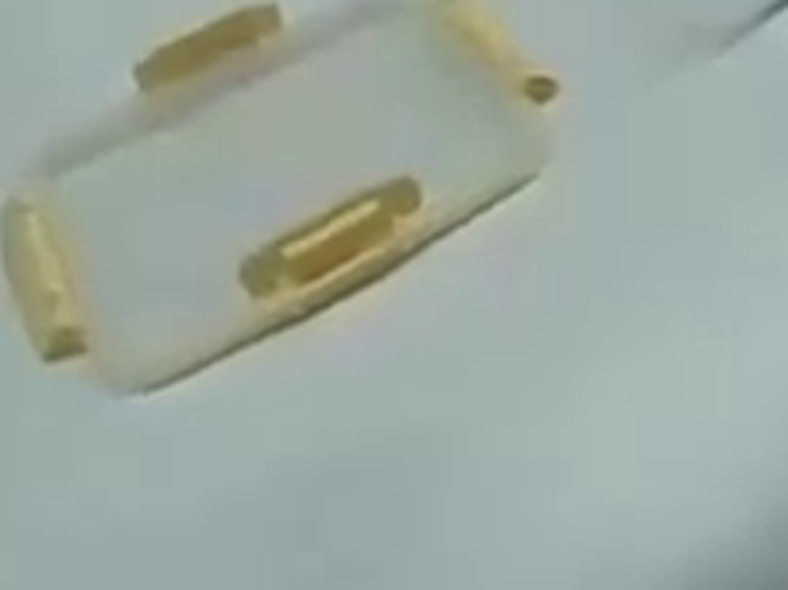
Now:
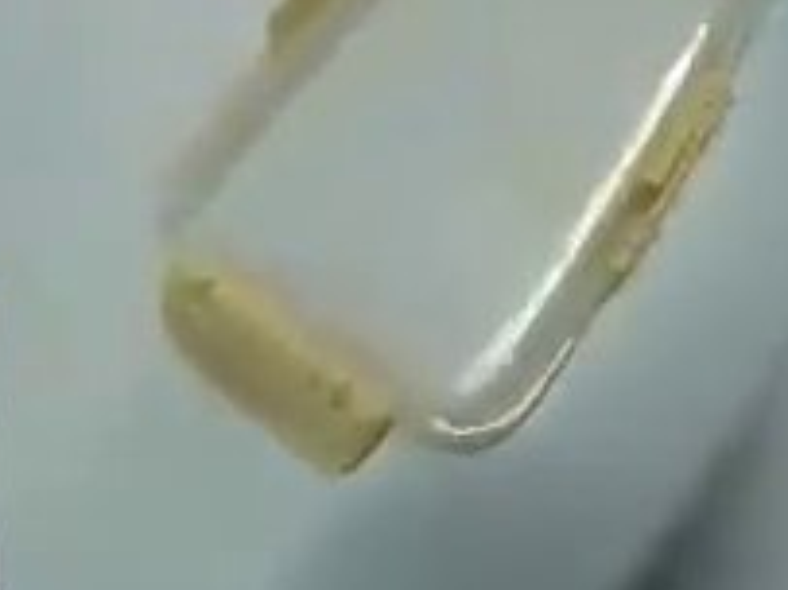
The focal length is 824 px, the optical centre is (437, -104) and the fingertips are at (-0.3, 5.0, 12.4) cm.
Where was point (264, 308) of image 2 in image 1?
[46, 238]
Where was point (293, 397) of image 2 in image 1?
[34, 297]
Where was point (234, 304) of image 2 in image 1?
[33, 227]
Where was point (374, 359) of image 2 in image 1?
[92, 301]
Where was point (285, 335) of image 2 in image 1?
[46, 256]
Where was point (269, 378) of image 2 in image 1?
[28, 279]
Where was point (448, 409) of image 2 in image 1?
[128, 361]
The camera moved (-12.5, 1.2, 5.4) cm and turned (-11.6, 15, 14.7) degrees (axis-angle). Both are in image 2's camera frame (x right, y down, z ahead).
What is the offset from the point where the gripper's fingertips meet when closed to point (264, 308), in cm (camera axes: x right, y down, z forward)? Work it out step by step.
Same point in image 1: (46, 238)
Lens distortion: too large to triangulate
Estimated depth ~ 17.9 cm
Right of the camera ~ -4.2 cm
Down from the camera ~ 10.0 cm
Offset = (right, down, depth) - fingertips = (-4.2, 10.0, 17.9) - (-0.3, 5.0, 12.4) = (-3.9, 5.0, 5.5) cm
Between the fingers? no
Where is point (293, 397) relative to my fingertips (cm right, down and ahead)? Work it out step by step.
Same point in image 1: (34, 297)
Lens distortion: too large to triangulate
Estimated depth ~ 16.1 cm
Right of the camera ~ -3.3 cm
Down from the camera ~ 11.4 cm
Offset = (right, down, depth) - fingertips = (-3.3, 11.4, 16.1) - (-0.3, 5.0, 12.4) = (-3.0, 6.4, 3.7) cm
Between the fingers? no
